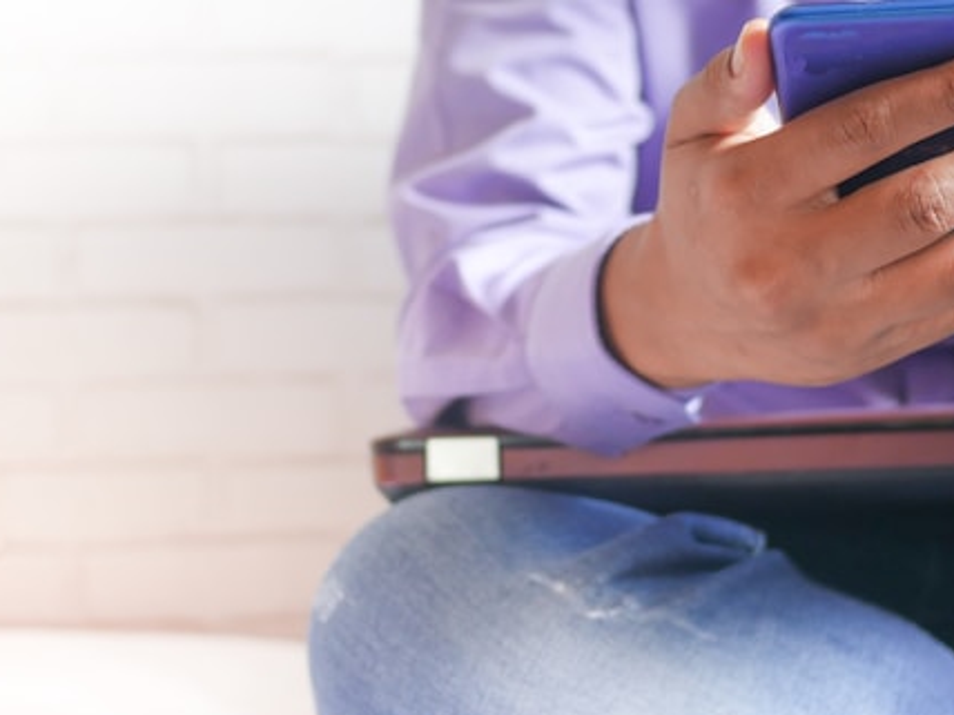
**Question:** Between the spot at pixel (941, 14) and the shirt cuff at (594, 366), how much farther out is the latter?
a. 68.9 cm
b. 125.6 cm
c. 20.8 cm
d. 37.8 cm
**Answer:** c.

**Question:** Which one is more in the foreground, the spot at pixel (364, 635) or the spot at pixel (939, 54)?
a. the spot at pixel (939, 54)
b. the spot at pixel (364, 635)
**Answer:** a.

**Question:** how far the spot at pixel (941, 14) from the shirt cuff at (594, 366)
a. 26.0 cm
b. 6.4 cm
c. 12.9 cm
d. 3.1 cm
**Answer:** a.

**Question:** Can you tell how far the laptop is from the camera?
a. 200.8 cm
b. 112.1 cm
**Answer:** b.

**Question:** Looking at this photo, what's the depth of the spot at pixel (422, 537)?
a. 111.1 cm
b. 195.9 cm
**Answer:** a.

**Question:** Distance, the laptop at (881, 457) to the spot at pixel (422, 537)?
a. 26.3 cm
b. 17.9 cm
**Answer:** b.

